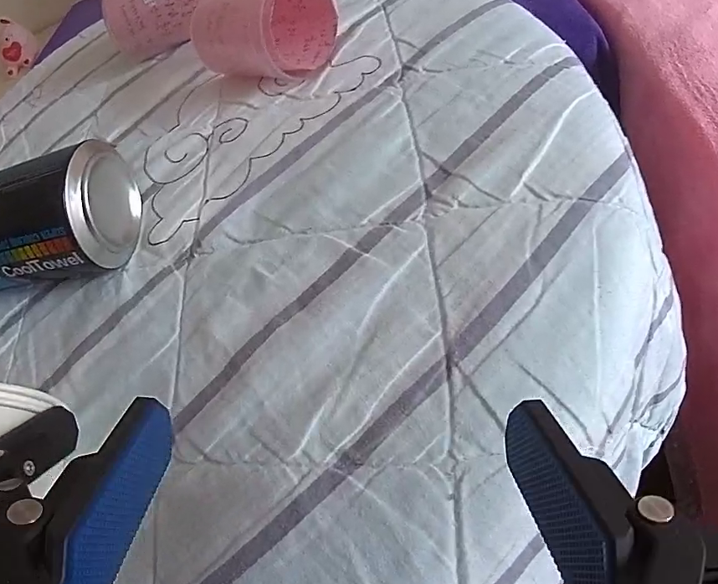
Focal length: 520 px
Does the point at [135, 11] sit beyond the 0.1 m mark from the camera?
yes

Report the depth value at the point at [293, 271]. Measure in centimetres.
about 21.2 cm

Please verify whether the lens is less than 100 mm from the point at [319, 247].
no

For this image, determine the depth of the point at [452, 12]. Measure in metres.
about 0.287 m

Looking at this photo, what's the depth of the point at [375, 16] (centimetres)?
about 30.2 cm

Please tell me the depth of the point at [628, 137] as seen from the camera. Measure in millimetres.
about 521 mm

